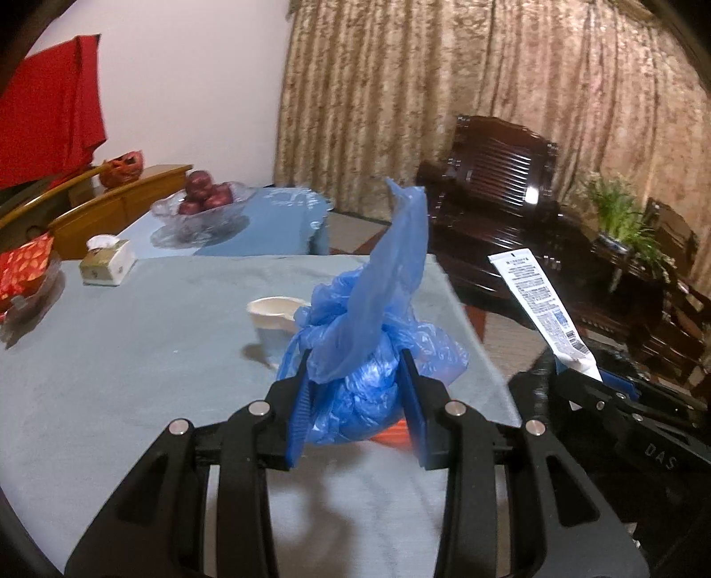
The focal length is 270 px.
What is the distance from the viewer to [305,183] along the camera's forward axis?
228.1cm

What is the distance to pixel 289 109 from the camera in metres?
1.998

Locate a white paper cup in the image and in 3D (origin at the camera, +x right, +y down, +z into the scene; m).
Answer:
(275, 320), at (-0.079, 0.028, 0.254)

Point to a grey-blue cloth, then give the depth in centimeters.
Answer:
(133, 355), 26.1 centimeters

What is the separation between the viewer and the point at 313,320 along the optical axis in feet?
0.485

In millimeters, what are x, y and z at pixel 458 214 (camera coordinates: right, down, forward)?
(567, -434, 1426)

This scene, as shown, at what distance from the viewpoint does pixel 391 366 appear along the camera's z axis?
0.368ft

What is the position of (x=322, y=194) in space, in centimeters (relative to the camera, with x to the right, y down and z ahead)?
(-30.3, -84.1, 226.8)

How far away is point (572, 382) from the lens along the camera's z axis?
120mm

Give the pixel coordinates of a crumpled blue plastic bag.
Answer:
(369, 355)

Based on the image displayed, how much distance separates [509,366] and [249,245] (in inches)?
40.90

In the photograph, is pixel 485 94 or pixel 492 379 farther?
pixel 485 94

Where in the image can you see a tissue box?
[106,262]

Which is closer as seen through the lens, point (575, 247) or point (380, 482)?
point (380, 482)

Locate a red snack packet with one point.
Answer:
(22, 271)

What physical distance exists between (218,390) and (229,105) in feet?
6.985

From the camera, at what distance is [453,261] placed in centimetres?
124.7

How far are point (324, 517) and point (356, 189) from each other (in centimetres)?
223.3

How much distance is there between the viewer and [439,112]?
157.3 cm

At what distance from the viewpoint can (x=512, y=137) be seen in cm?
134.6

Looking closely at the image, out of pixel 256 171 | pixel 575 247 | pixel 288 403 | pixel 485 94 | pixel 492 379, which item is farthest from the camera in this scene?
pixel 256 171

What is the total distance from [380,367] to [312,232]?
0.820m
